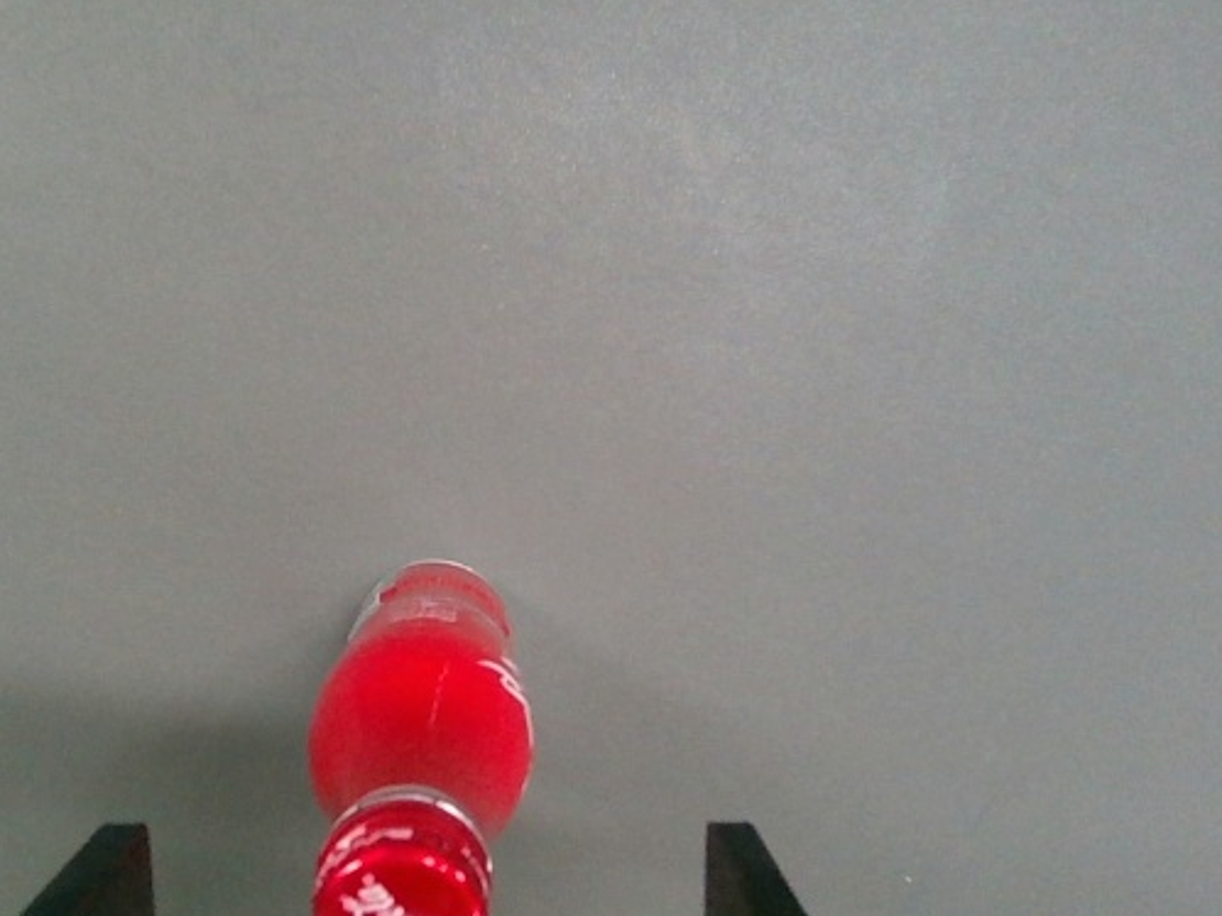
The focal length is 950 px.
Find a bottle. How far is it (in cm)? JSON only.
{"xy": [419, 738], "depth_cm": 17.4}
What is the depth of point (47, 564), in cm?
31.3
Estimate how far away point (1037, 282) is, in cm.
31.5
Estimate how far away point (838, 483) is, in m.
0.32
